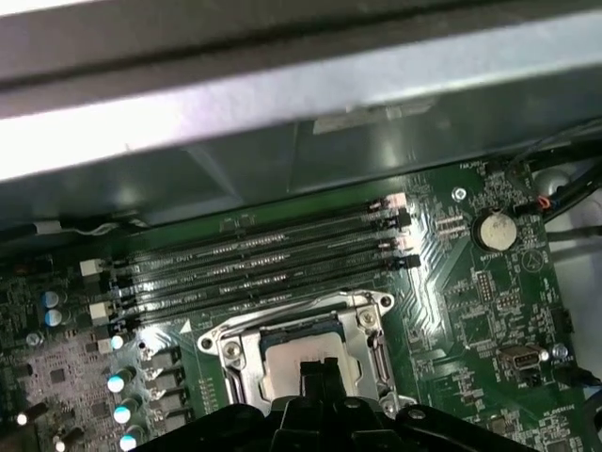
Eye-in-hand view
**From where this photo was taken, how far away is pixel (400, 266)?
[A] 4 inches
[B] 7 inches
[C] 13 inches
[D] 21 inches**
B

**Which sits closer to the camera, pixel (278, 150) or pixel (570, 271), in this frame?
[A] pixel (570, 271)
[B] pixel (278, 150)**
B

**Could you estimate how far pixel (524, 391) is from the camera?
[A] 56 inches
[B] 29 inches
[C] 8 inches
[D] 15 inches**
C

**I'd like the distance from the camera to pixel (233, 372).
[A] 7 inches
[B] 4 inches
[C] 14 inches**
A

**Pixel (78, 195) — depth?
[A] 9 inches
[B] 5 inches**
B

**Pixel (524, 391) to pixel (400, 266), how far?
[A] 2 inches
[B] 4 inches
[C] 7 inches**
B

